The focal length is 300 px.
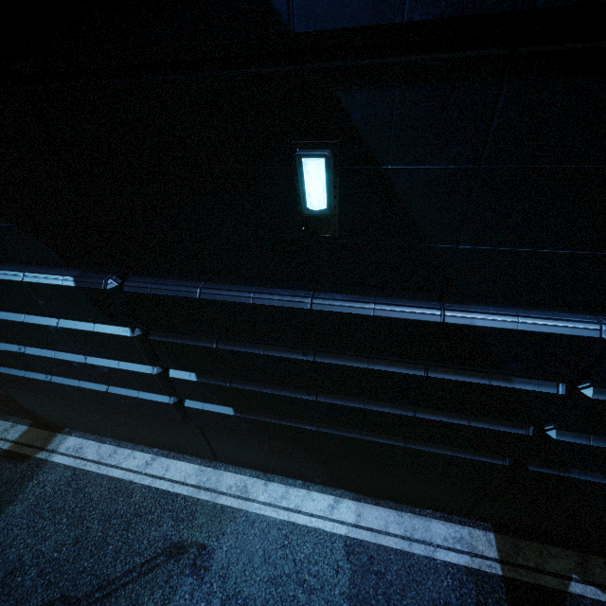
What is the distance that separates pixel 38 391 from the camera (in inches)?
284

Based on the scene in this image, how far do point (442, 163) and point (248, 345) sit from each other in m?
3.29

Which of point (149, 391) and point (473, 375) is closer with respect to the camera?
point (473, 375)

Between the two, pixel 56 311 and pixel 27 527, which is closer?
pixel 56 311

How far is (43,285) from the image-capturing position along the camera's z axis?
4.59 m

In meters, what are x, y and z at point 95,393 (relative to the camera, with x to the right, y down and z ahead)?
(-4.50, 1.96, 6.57)

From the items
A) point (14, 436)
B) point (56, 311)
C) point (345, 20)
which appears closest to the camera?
point (345, 20)

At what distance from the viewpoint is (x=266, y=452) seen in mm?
6961

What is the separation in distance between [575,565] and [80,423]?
1213cm

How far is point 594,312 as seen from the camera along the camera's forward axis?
3193mm

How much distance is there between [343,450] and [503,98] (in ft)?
18.1

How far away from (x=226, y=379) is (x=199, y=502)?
4.31 meters

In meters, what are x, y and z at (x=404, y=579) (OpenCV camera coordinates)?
(2.03, 5.52, 6.04)

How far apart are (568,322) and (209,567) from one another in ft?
25.7

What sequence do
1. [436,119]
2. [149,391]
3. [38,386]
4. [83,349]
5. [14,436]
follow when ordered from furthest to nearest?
[14,436], [38,386], [149,391], [83,349], [436,119]

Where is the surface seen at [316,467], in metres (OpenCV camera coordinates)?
(0.31, 3.72, 6.86)

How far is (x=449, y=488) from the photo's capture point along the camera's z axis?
20.0 ft

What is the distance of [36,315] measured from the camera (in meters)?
5.34

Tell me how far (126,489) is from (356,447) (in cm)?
625

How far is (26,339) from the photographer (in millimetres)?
5754

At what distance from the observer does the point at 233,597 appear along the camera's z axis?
19.7ft

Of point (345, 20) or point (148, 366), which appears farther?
point (148, 366)

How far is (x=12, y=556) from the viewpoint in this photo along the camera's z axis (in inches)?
265
